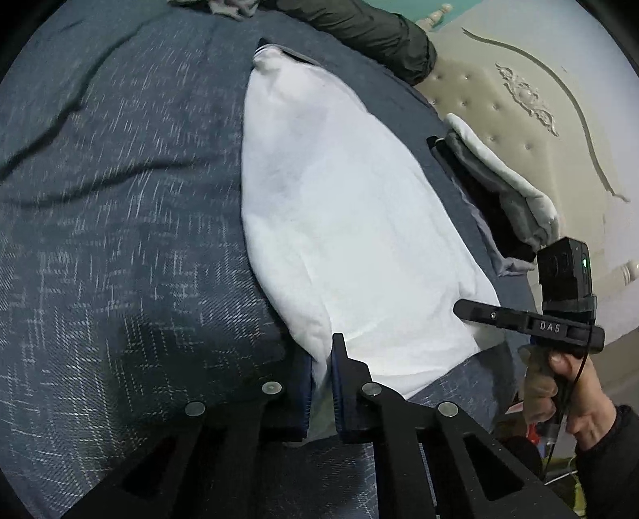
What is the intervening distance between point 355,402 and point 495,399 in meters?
0.269

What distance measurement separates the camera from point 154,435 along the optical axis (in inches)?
1.86

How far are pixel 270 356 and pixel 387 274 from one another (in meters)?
0.092

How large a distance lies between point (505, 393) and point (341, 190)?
33.3 centimetres

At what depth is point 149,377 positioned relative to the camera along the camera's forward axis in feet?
0.256

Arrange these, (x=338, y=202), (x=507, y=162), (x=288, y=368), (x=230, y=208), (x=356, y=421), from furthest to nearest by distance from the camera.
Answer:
1. (x=507, y=162)
2. (x=338, y=202)
3. (x=230, y=208)
4. (x=288, y=368)
5. (x=356, y=421)

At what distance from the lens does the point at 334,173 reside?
172mm

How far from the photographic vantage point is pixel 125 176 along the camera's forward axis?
104 millimetres

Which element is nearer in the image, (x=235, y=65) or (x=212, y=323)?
(x=212, y=323)

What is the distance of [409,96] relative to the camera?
0.701 meters

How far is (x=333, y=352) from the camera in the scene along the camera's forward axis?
101 millimetres

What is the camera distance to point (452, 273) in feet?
0.687

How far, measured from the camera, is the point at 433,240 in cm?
21.2

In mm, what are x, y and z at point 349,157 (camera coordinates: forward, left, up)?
(189, -24, 82)

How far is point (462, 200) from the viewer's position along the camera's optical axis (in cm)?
43.9

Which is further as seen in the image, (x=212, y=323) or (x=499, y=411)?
(x=499, y=411)

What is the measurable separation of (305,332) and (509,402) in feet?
1.121

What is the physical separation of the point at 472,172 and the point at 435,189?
126 mm

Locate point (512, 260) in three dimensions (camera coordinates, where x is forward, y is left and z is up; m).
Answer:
(0.382, -0.377, 0.003)

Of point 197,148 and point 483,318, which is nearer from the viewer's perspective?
point 197,148

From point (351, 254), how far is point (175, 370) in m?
0.115

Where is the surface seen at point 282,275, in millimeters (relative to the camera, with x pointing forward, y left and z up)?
(119, 18, -7)

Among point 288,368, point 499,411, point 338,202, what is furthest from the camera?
point 499,411
